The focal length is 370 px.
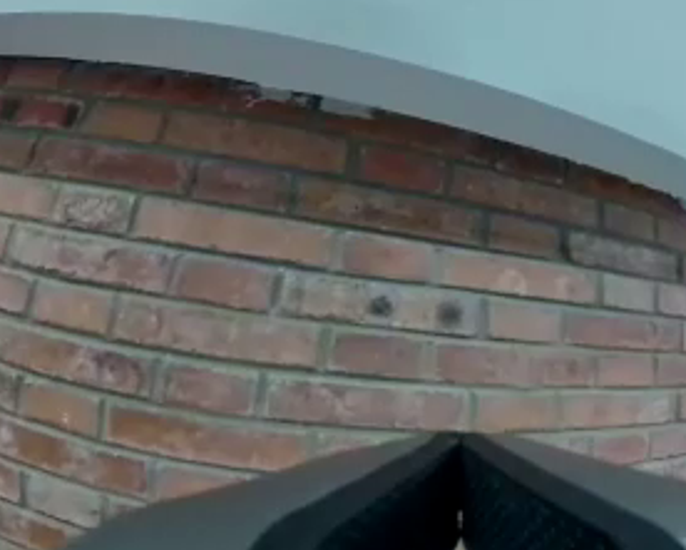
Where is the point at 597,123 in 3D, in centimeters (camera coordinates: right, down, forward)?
(26.6, -16.8, 32.2)

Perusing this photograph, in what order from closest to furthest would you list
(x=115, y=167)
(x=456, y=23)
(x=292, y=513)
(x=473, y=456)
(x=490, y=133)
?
(x=292, y=513) → (x=473, y=456) → (x=456, y=23) → (x=490, y=133) → (x=115, y=167)

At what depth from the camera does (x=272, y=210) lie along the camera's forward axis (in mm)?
445

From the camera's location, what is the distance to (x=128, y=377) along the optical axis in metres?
0.42

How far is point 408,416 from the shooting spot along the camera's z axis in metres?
0.42

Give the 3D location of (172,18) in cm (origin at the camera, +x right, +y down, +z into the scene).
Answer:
(-17.5, -23.5, 32.1)

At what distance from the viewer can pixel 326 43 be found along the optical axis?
0.32 meters

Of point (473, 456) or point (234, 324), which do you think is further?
point (234, 324)

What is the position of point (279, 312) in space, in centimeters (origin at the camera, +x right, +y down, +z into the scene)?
(-7.1, 4.1, 43.1)

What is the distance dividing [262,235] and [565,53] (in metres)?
0.40

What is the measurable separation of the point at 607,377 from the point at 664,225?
0.28 m

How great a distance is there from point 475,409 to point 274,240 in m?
0.31

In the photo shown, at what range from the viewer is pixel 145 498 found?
15.85 inches

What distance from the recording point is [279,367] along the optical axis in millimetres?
424

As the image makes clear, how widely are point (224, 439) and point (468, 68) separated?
46.4cm

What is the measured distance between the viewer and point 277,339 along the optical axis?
1.405 ft

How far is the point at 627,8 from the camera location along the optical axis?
346 mm

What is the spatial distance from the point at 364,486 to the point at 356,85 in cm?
39.3

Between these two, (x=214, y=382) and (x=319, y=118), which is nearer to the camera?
(x=214, y=382)

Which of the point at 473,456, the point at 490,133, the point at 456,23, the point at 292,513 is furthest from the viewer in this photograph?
the point at 490,133

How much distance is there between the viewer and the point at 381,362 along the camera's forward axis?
1.399 ft

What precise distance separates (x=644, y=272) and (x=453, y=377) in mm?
347

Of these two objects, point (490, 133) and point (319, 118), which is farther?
point (319, 118)
